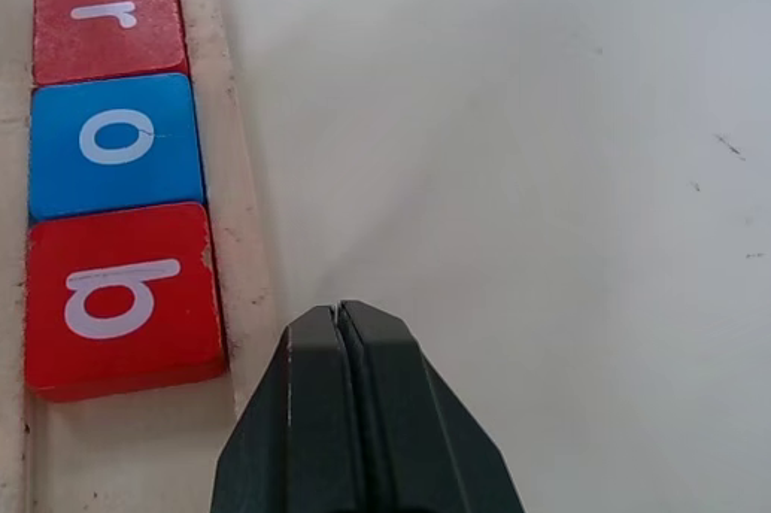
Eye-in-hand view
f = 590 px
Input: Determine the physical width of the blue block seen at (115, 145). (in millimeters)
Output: About 32 millimeters across.
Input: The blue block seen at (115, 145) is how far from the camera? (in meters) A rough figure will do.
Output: That's 0.11 meters.
